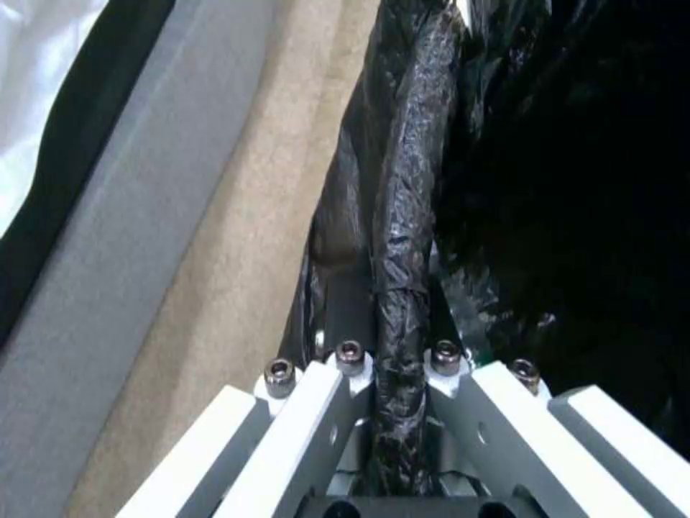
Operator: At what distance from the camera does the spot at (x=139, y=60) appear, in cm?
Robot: It's roughly 40.9 cm from the lens.
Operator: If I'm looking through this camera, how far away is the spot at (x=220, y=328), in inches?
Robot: Somewhere near 19.7 in.
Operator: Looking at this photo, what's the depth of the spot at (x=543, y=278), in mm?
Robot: About 218 mm.
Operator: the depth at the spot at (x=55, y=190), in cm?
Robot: 32.4 cm from the camera.
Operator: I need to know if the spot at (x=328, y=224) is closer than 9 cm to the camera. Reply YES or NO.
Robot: NO
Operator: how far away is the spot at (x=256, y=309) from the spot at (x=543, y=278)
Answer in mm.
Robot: Approximately 384 mm.
